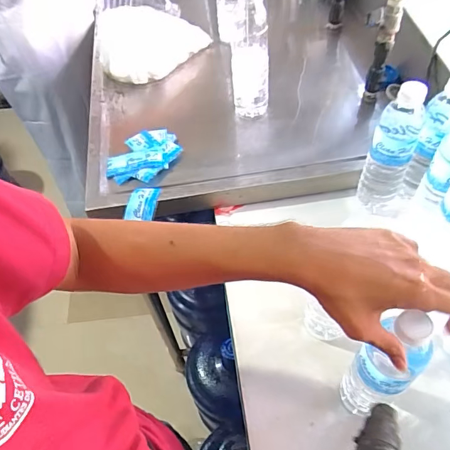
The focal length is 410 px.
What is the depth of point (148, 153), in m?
0.724
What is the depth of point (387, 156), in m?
0.583
